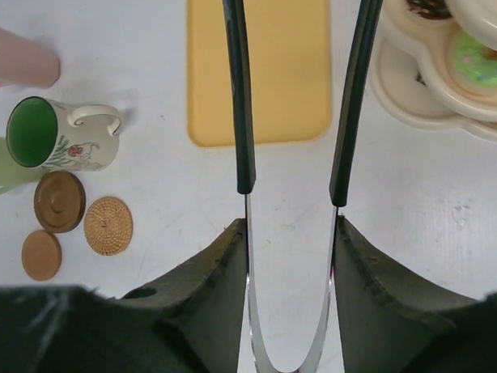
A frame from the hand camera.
(1) To push the pale mug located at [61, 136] off the farther of the photo's left and right edges, which side of it do I poke, left or right?
Solution: Left
(2) With x increasing rightward, is the step dx from the pale mug to the image centre positive?
Solution: Yes
